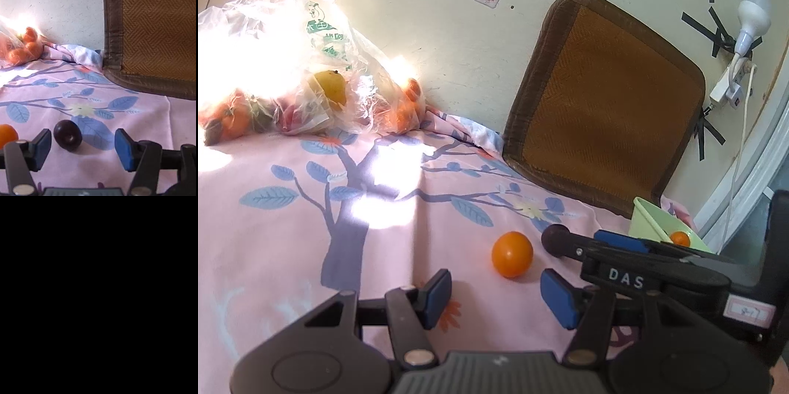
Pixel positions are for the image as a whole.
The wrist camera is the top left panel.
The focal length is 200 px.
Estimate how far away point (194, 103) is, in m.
0.264
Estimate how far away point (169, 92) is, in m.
0.289
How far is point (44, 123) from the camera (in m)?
0.216
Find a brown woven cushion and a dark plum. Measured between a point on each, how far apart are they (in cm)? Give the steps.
Brown woven cushion: at (191, 21), depth ≈ 30.2 cm
Dark plum: at (67, 135), depth ≈ 17.6 cm
Gap in the image plane ≈ 26.1 cm
Depth gap = 30.2 - 17.6 = 12.6 cm
Straight-line distance = √(gap in the image plane² + depth gap²) = √(26.1² + 12.6²) = 29.0 cm
